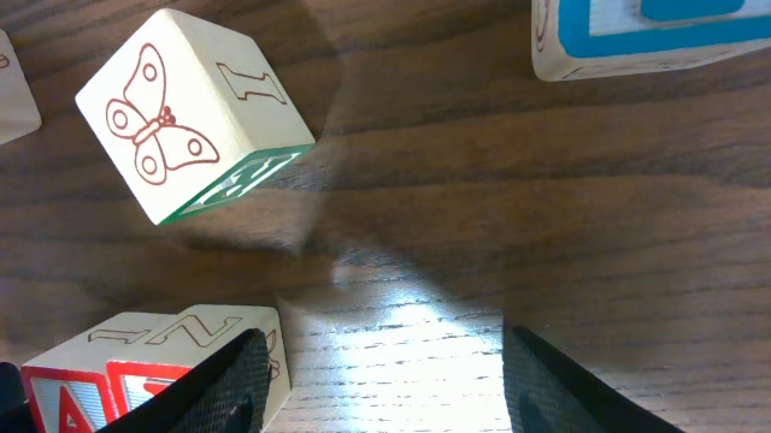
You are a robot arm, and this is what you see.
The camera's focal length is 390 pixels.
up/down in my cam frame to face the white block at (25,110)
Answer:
Up.
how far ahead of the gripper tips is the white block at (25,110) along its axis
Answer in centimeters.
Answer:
4.5 cm.
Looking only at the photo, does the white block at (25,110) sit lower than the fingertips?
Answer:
No.
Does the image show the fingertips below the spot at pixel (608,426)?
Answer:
No.
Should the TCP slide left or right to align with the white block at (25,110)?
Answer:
Left.
